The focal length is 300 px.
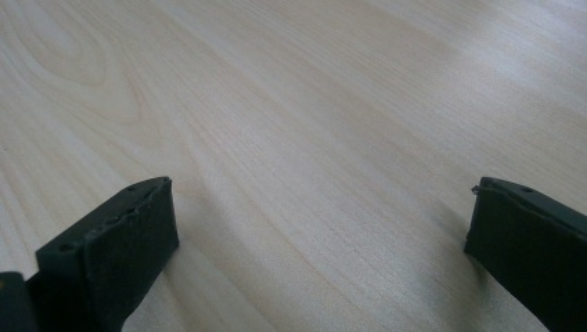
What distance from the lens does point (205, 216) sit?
10.2cm

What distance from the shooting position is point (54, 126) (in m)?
0.120

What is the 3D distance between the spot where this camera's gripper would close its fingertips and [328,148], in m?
0.014

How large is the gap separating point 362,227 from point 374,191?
0.047 ft

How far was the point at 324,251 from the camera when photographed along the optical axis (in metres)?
0.096

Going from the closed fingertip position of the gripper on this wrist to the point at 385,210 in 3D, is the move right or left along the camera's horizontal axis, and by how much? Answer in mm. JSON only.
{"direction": "right", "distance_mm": 23}

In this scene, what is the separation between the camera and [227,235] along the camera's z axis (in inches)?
3.88

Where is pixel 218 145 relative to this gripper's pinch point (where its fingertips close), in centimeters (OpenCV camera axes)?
(-3.7, -1.4, 0.3)

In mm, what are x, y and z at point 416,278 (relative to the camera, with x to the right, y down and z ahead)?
(38, 35, 92)

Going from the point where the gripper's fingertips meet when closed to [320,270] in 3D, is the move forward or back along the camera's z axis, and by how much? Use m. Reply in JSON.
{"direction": "back", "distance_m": 0.019}

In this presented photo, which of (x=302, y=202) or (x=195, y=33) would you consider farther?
(x=195, y=33)

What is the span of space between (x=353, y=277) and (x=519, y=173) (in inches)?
2.90

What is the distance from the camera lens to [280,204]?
0.104 m

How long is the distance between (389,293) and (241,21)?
13.8 centimetres

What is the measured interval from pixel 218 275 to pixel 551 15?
0.200m

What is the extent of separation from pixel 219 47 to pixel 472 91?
0.115m

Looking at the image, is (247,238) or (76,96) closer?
(247,238)

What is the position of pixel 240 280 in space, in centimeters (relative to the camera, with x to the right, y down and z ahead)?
(-1.6, 3.5, 9.2)

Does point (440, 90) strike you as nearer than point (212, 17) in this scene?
Yes

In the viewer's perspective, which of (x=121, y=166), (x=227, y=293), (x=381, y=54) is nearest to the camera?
(x=227, y=293)

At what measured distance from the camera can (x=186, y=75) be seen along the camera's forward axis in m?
0.133

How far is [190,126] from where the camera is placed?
0.392ft

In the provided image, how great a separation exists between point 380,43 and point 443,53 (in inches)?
1.17

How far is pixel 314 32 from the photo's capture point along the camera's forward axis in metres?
0.146

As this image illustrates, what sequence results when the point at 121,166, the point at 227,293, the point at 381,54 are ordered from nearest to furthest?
the point at 227,293 → the point at 121,166 → the point at 381,54

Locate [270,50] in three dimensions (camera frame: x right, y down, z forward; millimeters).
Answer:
(-10, -54, 140)

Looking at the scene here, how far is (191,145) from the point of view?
0.378ft
